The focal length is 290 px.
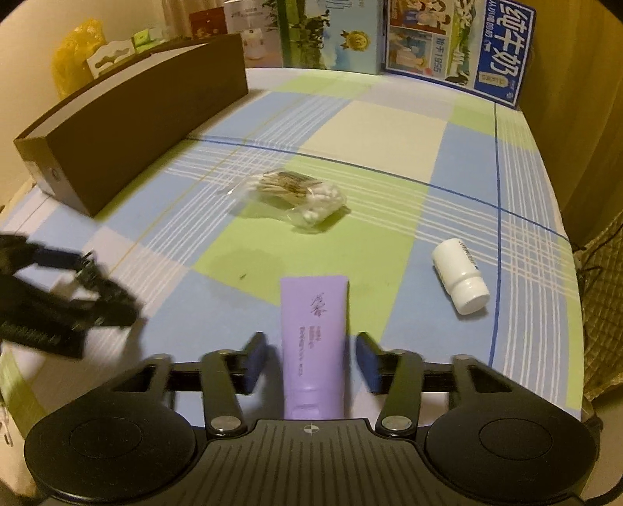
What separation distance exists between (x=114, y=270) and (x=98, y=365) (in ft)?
0.288

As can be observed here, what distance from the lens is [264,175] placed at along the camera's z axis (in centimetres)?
23.3

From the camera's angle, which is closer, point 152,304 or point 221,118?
point 152,304

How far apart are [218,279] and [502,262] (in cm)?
22.1

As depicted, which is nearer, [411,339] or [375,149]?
[411,339]

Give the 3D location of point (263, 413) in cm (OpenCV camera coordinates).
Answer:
(-2.4, 7.3, 13.3)

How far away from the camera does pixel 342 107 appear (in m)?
0.366

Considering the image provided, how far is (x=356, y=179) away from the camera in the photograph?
0.869ft

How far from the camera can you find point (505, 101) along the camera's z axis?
38.8 cm

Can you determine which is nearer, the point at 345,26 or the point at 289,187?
the point at 289,187

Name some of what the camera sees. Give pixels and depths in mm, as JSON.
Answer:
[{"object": "long brown box", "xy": [136, 116], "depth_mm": 262}, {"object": "white bottle", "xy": [461, 272], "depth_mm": 166}, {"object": "purple tube", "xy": [313, 334], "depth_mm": 136}, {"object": "checked tablecloth", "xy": [370, 128], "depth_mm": 325}]

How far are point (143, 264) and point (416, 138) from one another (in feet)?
1.051

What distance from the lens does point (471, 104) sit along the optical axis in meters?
0.386

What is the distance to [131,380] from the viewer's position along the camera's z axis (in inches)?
2.76

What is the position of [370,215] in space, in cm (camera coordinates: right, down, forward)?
(4.9, -4.3, 23.5)

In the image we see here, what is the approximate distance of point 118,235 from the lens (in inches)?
9.42

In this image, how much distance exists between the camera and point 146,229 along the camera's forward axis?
0.241 m

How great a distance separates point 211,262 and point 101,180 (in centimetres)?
19.0
